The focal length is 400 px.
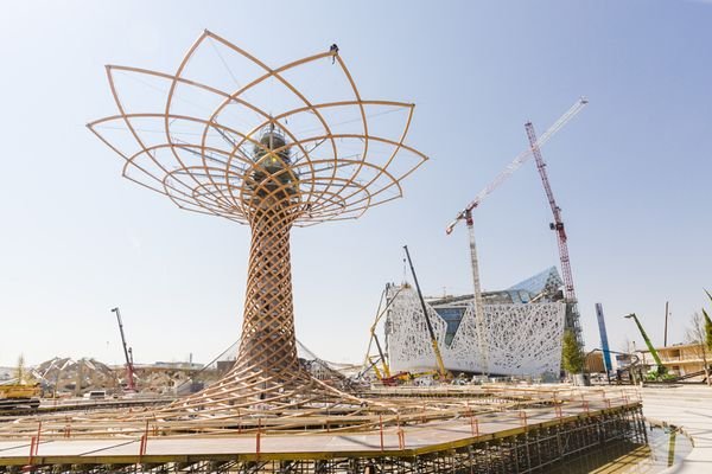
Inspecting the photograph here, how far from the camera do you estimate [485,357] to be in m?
63.2

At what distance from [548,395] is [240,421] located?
19734 millimetres

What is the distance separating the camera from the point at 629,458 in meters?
15.4

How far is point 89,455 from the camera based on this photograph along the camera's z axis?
29.1 ft

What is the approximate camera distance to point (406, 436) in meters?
10.2

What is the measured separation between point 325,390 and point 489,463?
6.70 m

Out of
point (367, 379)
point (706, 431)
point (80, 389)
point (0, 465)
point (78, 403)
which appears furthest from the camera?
point (367, 379)

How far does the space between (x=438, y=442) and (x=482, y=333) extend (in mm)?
58749

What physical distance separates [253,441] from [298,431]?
5.31ft

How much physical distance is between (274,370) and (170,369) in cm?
7045

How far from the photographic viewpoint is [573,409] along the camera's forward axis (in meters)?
16.3

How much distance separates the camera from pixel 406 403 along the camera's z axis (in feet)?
55.5

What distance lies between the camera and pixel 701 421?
57.6 feet

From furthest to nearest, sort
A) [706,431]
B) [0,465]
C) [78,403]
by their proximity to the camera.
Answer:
[78,403] > [706,431] > [0,465]

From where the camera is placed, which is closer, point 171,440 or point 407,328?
point 171,440

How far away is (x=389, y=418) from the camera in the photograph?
38.0ft

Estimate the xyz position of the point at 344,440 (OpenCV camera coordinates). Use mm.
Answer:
(-275, 4962, 9859)

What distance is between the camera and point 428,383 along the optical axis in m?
52.2

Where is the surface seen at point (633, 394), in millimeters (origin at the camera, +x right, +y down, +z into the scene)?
(19378, 10996, 28281)

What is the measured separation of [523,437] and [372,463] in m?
7.43

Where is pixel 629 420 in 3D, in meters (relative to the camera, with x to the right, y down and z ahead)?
(13.45, 9.02, 19.89)

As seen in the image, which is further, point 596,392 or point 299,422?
point 596,392
